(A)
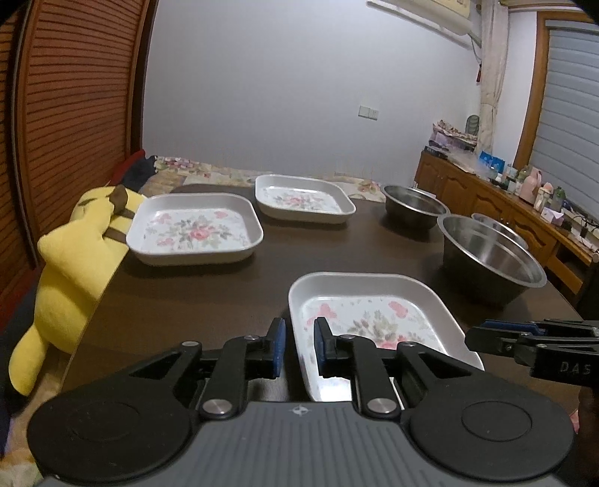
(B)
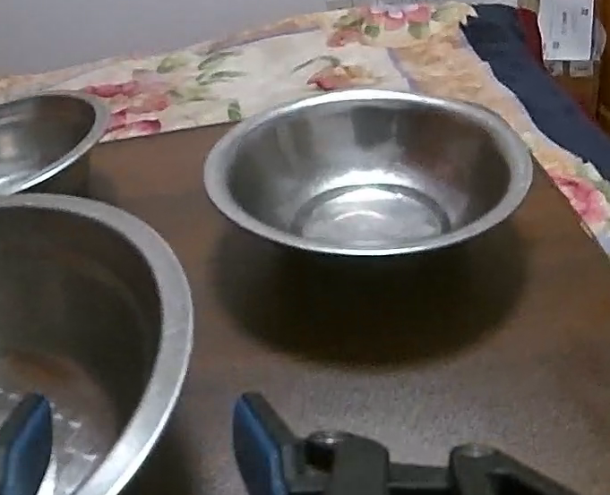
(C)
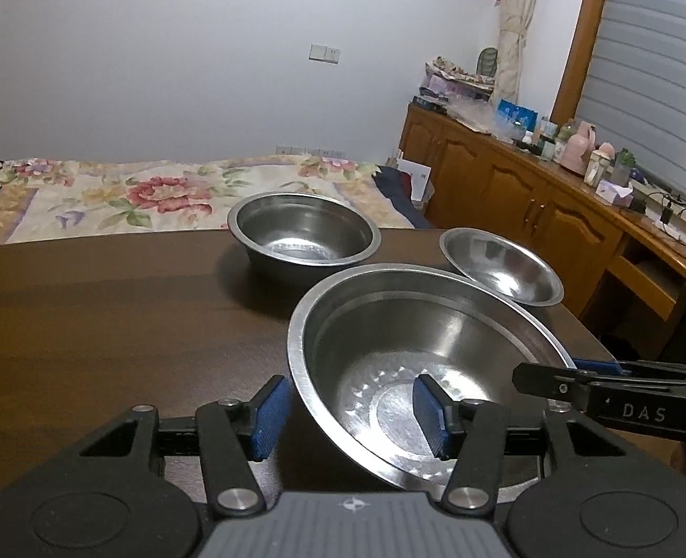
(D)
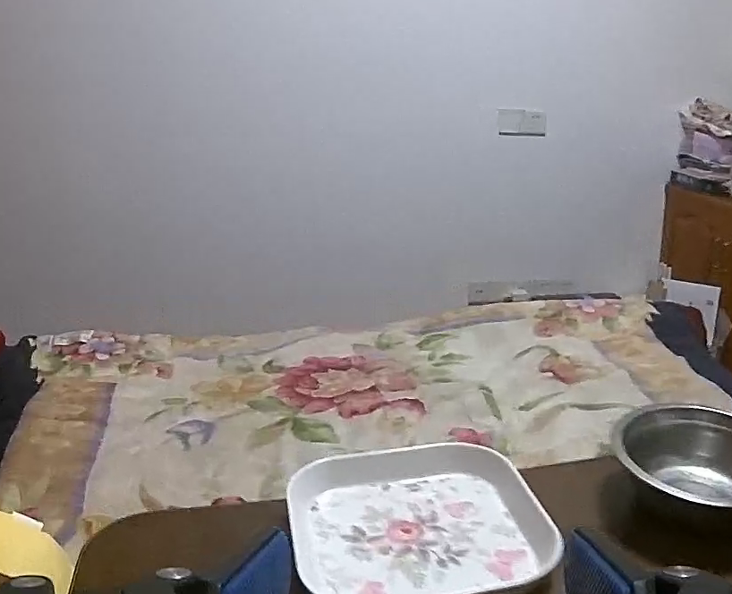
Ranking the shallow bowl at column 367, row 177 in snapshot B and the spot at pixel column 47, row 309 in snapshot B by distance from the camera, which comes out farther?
The shallow bowl at column 367, row 177 in snapshot B.

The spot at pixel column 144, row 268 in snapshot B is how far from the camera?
About 0.17 metres.

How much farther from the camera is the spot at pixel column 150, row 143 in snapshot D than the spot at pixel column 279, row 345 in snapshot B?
1.74 metres.

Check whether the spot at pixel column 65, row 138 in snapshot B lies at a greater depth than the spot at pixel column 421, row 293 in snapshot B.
Yes.

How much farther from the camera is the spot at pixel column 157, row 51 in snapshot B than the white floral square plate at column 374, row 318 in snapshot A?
1.83 metres.

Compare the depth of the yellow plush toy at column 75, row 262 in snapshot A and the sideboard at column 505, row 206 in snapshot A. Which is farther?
The sideboard.

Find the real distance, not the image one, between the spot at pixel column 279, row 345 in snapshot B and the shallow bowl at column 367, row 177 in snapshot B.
About 0.10 metres.

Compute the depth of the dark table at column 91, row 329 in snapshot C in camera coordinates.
About 0.23 metres.

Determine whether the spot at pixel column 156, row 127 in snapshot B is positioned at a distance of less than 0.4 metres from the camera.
No.

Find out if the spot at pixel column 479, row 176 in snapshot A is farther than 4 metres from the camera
No.

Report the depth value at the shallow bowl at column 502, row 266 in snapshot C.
About 0.40 metres.

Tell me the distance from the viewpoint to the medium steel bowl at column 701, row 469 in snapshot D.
About 0.42 metres.

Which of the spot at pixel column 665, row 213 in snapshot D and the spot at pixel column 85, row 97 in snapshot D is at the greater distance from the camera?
The spot at pixel column 665, row 213 in snapshot D.

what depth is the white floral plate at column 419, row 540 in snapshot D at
About 0.38 metres.

